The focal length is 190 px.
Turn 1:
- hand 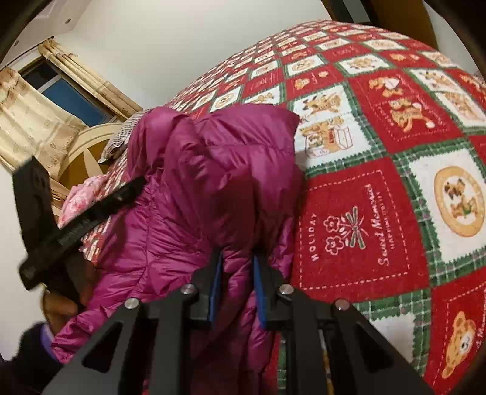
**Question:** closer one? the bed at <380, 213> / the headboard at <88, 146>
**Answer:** bed

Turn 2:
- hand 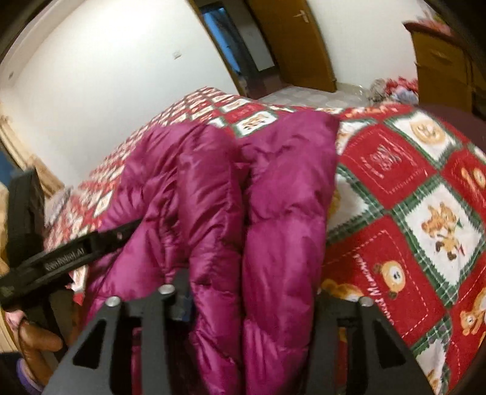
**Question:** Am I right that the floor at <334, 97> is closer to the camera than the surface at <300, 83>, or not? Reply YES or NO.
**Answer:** YES

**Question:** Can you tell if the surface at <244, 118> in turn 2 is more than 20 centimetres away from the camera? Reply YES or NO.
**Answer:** YES

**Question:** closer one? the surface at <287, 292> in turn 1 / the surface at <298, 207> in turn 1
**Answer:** surface at <287, 292> in turn 1

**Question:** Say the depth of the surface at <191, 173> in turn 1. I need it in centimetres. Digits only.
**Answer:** 10.1

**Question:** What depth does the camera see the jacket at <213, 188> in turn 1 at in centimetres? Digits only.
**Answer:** 9.9

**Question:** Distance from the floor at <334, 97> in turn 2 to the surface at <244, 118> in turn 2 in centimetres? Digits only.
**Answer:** 184.2

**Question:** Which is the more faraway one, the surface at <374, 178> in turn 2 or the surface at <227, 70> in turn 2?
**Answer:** surface at <227, 70> in turn 2

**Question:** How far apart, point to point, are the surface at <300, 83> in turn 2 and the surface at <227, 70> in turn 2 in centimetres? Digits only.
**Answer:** 98.6

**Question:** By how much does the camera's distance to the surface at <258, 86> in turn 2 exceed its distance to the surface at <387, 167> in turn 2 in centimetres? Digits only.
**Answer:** 264.9

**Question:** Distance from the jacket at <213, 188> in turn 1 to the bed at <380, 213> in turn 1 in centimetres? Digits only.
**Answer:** 10.6

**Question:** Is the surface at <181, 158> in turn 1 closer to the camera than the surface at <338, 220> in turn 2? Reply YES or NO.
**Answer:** YES

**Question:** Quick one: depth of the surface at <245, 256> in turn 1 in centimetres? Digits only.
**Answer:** 11.0

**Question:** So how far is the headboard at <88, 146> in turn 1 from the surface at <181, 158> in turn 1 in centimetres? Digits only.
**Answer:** 178.0

